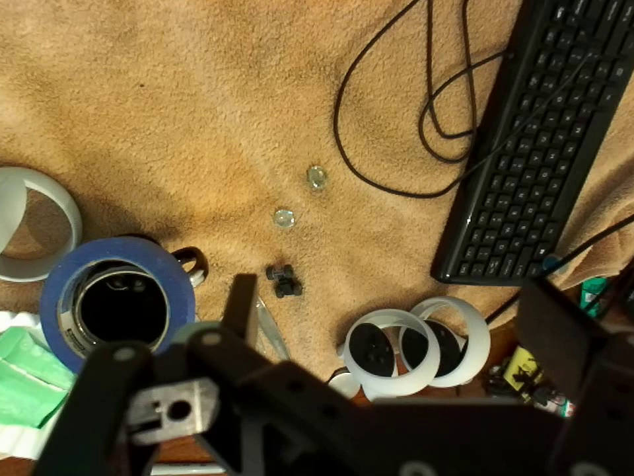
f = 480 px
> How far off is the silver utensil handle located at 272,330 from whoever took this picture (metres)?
0.498 m
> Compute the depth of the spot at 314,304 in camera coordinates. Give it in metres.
0.484 m
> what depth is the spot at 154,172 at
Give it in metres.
0.405 m
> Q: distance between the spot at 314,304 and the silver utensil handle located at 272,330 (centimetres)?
5.4 cm
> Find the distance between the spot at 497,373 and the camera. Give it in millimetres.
617 mm
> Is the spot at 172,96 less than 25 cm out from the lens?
No
